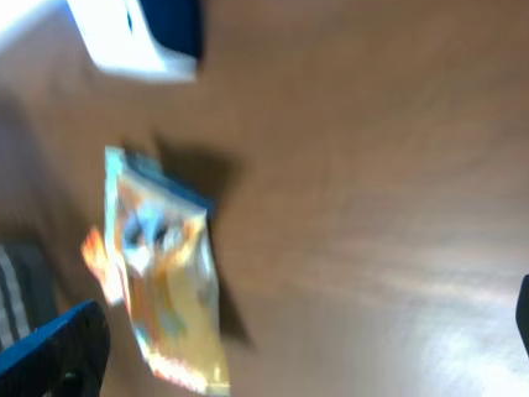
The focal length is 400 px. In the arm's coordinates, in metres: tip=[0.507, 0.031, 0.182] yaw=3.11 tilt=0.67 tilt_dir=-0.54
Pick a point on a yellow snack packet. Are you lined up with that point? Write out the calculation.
Yellow snack packet: at (150, 259)
Where the gripper would land if it went straight down: (472, 199)
Error right in the picture ≈ -0.231 m
Error up in the picture ≈ -0.065 m
Picture right, in the arm's axes = (cos(yaw), sin(yaw)) = (cos(3.11), sin(3.11)) = (-1.000, 0.032)
Picture up, in the arm's axes = (-sin(yaw), cos(yaw)) = (-0.032, -1.000)
Move = error right · picture right + error up · picture up = -0.231 · (-1.000, 0.032) + (-0.065) · (-0.032, -1.000) = (0.233, 0.058) m
Goal = tip + move = (0.507, 0.031) + (0.233, 0.058) = (0.740, 0.089) m
Distance to move = √(0.233² + 0.058²) = 0.240 m
Lined up (within 0.02 m)? 0.240 ≥ 0.02, so no
